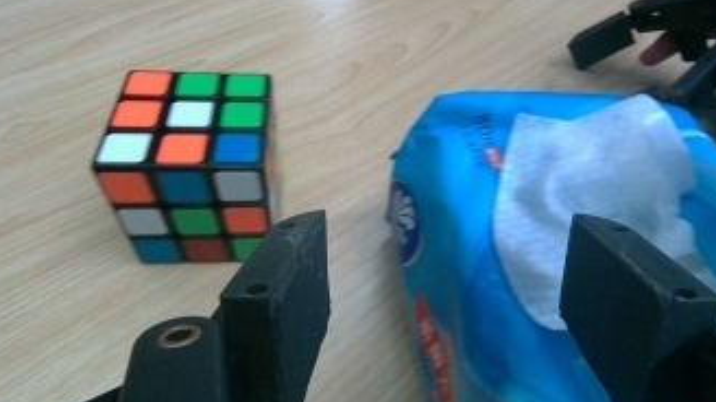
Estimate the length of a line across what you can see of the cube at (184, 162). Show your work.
True span ~ 7.5 cm
Edges: (184, 73), (184, 261)
Span in the image = 261 - 73 = 188 px
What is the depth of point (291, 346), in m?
0.08
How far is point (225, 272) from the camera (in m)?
0.20
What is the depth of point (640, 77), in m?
0.34
